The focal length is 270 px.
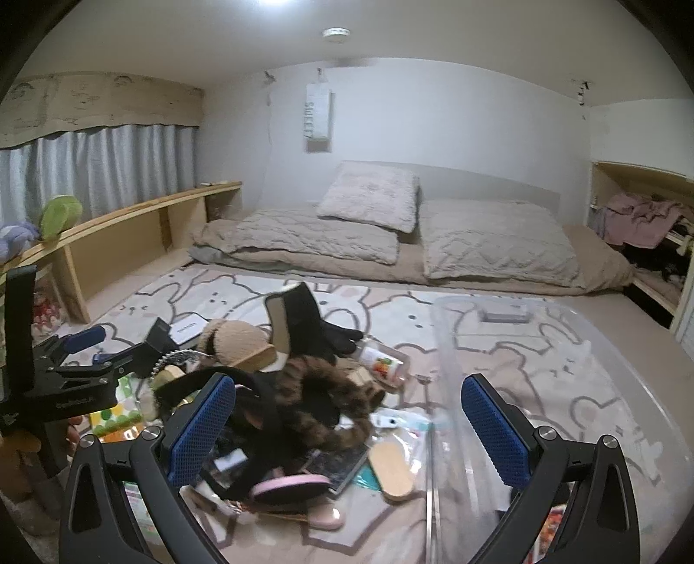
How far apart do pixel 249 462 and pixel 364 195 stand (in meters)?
0.977

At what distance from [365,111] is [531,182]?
89.2 cm

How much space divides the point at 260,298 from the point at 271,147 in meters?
0.885

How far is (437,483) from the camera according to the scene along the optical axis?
0.287 meters

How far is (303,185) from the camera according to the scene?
4.119 ft

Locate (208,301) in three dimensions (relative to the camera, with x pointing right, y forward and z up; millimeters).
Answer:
(-435, 743, -9)

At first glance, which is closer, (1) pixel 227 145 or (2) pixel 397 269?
(2) pixel 397 269

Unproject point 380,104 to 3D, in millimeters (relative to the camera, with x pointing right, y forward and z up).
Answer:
(141, 1007, 907)

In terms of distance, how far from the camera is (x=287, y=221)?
0.988 meters

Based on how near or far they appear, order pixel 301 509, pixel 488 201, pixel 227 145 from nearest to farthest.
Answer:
pixel 301 509 < pixel 488 201 < pixel 227 145

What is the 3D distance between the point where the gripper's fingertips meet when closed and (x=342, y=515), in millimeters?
257

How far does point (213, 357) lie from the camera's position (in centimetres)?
48.0

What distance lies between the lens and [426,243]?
980mm

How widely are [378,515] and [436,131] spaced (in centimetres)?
135.6

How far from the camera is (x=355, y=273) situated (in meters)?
0.912

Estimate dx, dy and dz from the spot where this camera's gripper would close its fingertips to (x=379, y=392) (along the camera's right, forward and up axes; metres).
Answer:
(0.048, 0.289, -0.117)

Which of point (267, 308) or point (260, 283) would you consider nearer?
point (267, 308)

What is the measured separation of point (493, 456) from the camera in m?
0.076

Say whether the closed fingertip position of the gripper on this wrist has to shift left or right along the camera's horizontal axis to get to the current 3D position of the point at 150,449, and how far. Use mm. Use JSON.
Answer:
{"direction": "left", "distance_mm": 62}

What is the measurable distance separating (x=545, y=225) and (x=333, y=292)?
3.039ft

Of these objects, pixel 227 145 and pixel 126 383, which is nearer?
pixel 126 383

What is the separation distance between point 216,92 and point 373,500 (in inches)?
71.12

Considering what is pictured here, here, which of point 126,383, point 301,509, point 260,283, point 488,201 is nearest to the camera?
point 301,509

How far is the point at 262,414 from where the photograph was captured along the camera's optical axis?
0.266 metres

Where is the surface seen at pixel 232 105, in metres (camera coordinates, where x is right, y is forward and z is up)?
(-0.641, 1.076, 1.059)

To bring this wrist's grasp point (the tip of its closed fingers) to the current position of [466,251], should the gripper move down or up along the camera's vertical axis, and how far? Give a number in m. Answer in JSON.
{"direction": "up", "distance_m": 0.200}

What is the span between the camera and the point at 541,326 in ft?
2.034
